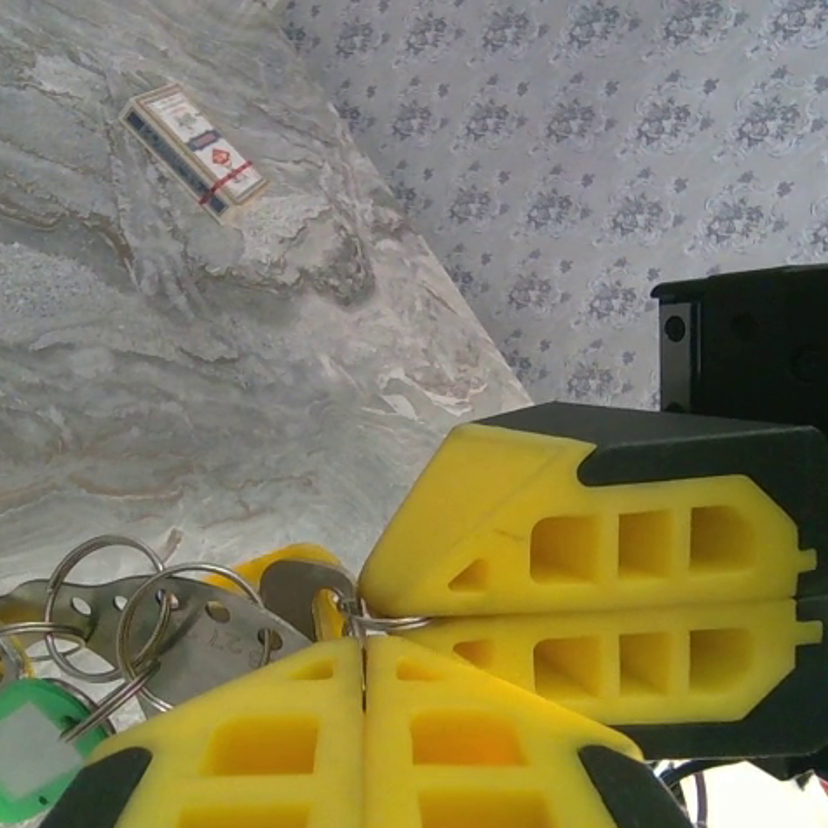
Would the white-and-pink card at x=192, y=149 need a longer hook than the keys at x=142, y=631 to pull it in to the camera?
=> yes
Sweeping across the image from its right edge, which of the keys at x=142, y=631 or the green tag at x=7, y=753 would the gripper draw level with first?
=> the keys
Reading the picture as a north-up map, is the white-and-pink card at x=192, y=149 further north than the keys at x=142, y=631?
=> yes
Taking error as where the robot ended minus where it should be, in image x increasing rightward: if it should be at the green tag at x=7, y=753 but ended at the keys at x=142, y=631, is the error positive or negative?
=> positive
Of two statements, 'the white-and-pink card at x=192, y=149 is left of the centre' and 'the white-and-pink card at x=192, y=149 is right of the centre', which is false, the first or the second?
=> the second
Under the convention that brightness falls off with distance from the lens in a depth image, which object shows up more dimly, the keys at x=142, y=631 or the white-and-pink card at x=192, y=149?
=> the white-and-pink card
